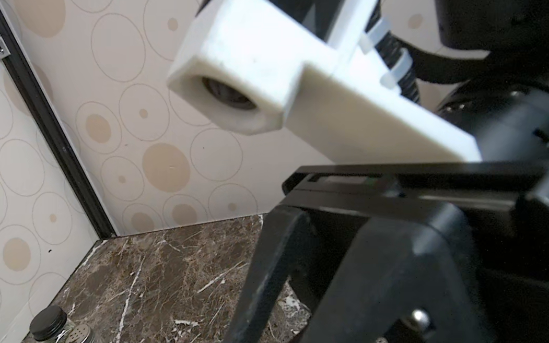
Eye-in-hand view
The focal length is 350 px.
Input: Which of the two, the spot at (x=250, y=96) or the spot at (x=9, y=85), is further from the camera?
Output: Between the spot at (x=9, y=85) and the spot at (x=250, y=96), the one that lies farther from the camera is the spot at (x=9, y=85).
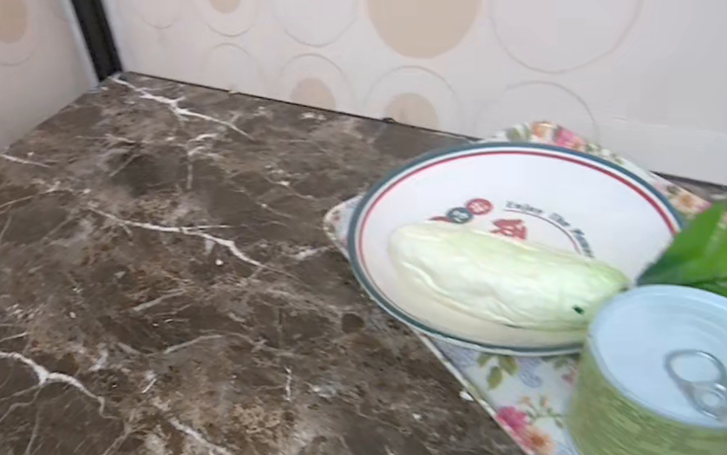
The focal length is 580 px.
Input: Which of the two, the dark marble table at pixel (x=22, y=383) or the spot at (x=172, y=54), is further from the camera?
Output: Between the spot at (x=172, y=54) and the dark marble table at pixel (x=22, y=383), the one that lies farther from the camera is the spot at (x=172, y=54).
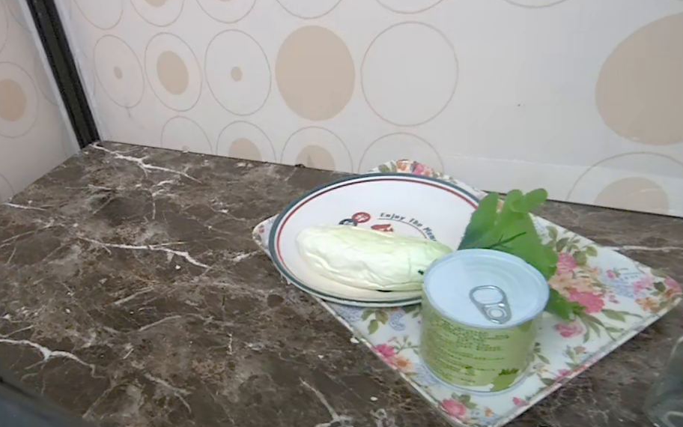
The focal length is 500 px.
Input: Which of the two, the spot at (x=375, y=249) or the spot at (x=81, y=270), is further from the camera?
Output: Between the spot at (x=81, y=270) and the spot at (x=375, y=249), the one that lies farther from the camera is the spot at (x=81, y=270).
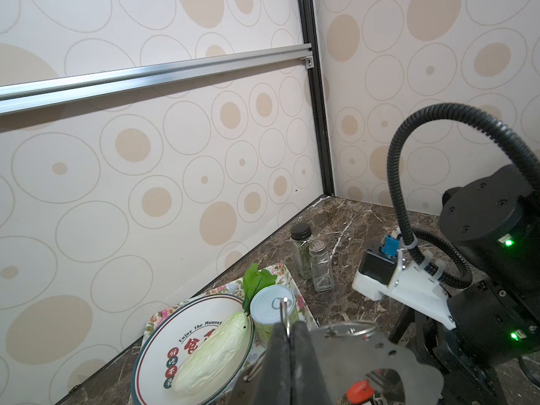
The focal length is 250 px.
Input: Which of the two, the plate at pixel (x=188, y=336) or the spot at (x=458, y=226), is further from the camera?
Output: Between the spot at (x=458, y=226) and the plate at pixel (x=188, y=336), the one that lies farther from the camera is the plate at pixel (x=188, y=336).
